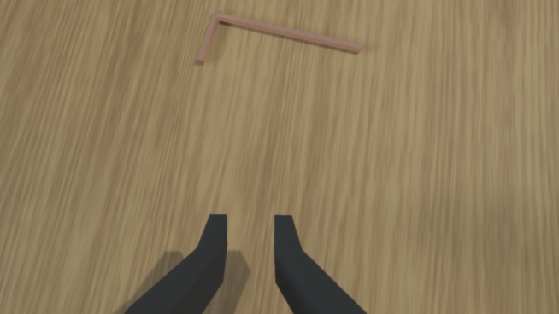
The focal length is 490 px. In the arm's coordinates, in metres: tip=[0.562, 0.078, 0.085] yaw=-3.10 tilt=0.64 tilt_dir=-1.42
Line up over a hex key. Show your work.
Hex key: at (269, 28)
Going straight down, the gripper lands at: (258, 234)
Gap right in the picture ≈ 0.005 m
Gap up in the picture ≈ 0.087 m
Picture right, in the arm's axes = (cos(yaw), sin(yaw)) = (cos(-3.10), sin(-3.10)) = (-0.999, -0.042)
Picture up, in the arm's axes = (-sin(yaw), cos(yaw)) = (0.042, -0.999)
Move = gap right * picture right + gap up * picture up = 0.005 * (-0.999, -0.042) + 0.087 * (0.042, -0.999) = (-0.001, -0.087) m
Target = tip + move = (0.562, 0.078) + (-0.001, -0.087) = (0.561, -0.009) m
Length of the move = sqrt((-0.001)^2 + (-0.087)^2) = 0.087 m
Lined up to begin with (within 0.02 m)? 0.087 >= 0.02, so no
